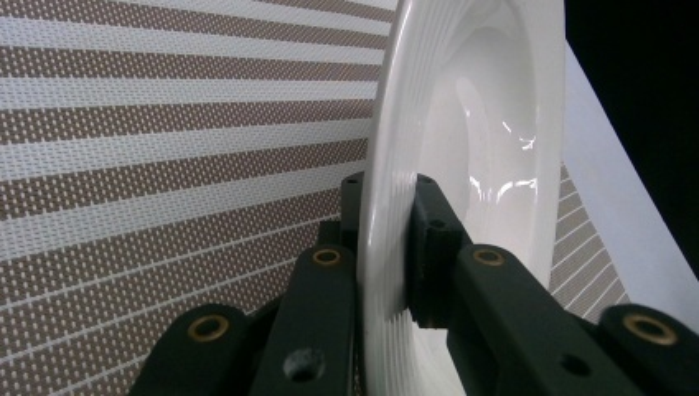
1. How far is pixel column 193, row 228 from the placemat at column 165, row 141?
~3.4cm
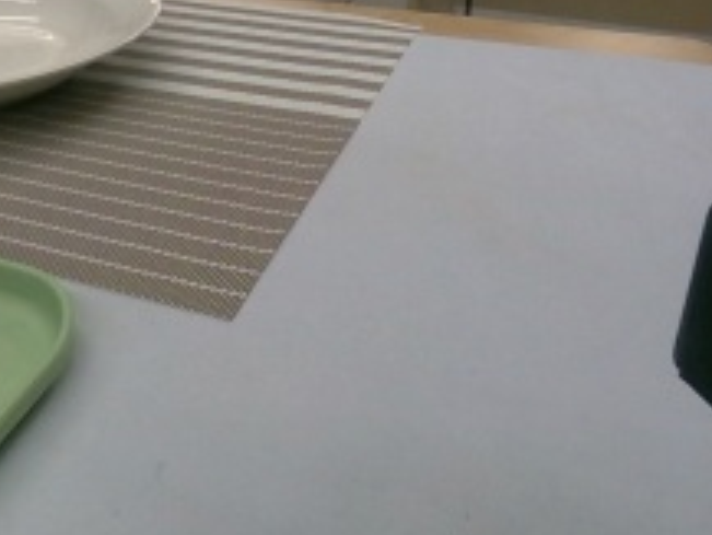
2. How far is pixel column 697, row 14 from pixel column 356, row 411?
~149.7cm
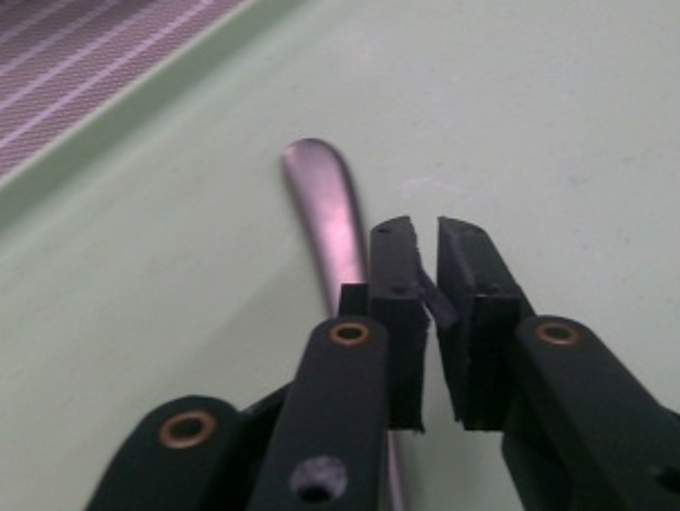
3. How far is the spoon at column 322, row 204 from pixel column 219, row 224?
~2.9cm
